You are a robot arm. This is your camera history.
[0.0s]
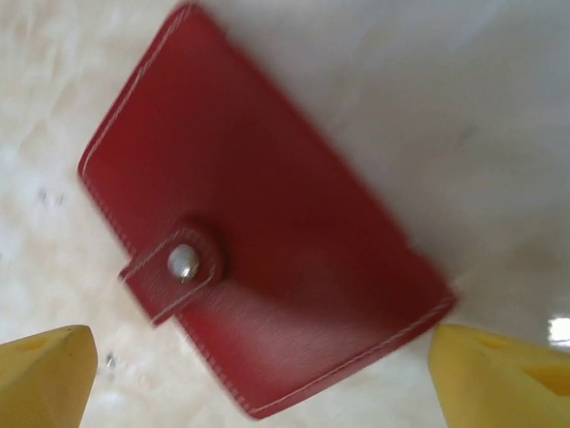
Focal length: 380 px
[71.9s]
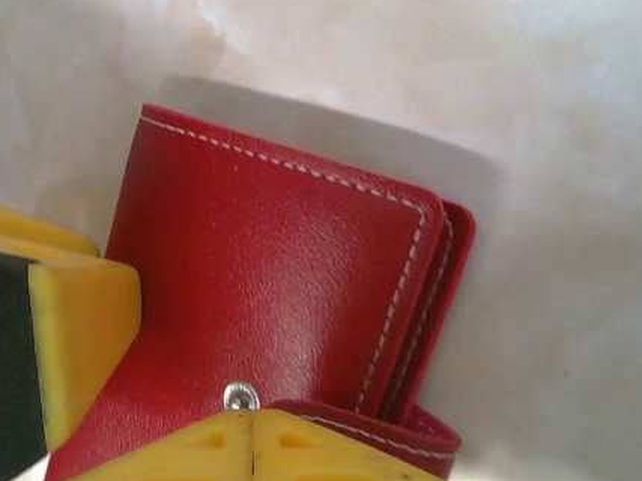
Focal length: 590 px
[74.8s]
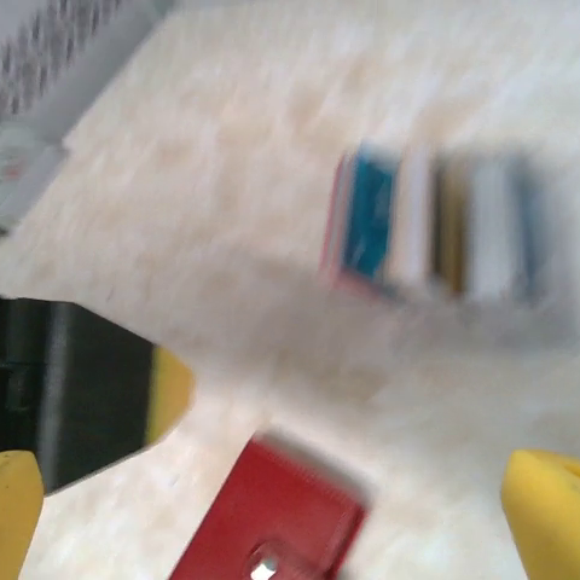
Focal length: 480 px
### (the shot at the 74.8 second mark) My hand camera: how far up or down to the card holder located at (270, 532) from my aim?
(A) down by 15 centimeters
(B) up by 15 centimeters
(A)

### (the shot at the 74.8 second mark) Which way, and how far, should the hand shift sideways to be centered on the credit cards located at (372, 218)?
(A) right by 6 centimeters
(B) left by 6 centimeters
(A)

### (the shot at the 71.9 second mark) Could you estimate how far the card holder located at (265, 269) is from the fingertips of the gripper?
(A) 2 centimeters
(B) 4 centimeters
(B)

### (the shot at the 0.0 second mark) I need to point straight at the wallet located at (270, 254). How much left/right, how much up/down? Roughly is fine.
Right by 0 centimeters and up by 1 centimeter.

